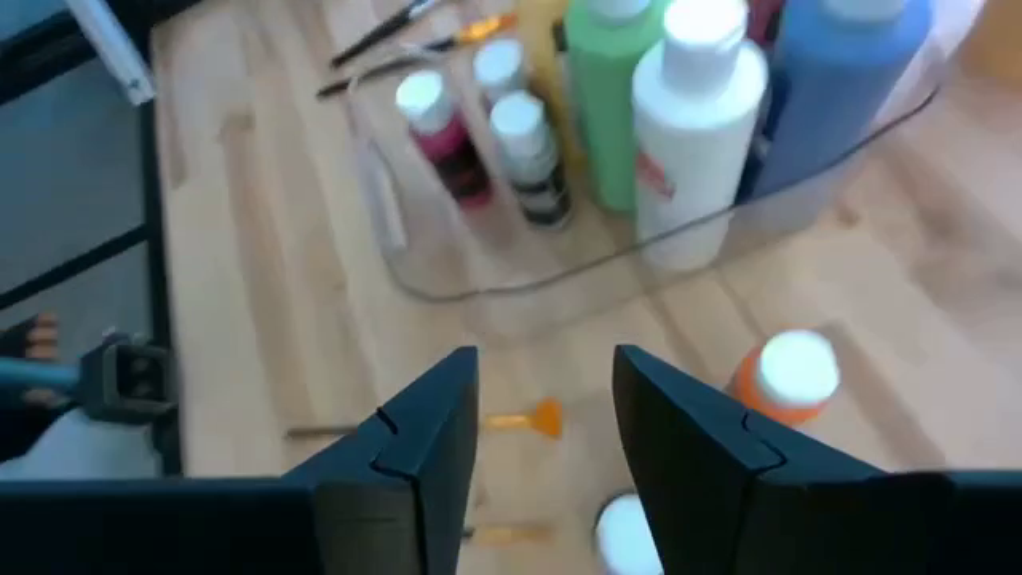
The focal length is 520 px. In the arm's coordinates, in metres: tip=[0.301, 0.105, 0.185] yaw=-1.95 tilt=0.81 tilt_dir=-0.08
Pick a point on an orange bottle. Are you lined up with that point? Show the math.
Orange bottle: pixel (786, 380)
Spot straight below the gripper: (635, 453)
Error right in the picture ≈ 0.063 m
Error up in the picture ≈ 0.015 m
Picture right, in the arm's axes = (cos(yaw), sin(yaw)) = (cos(-1.95), sin(-1.95)) = (-0.370, -0.929)
Picture up, in the arm's axes = (-sin(yaw), cos(yaw)) = (0.929, -0.370)
Move = error right · picture right + error up · picture up = 0.063 · (-0.370, -0.929) + 0.015 · (0.929, -0.370) = (-0.009, -0.064) m
Target = tip + move = (0.301, 0.105) + (-0.009, -0.064) = (0.292, 0.041) m
Distance to move = √((-0.009)² + (-0.064)²) = 0.065 m
Lined up (within 0.02 m)? 0.065 ≥ 0.02, so no
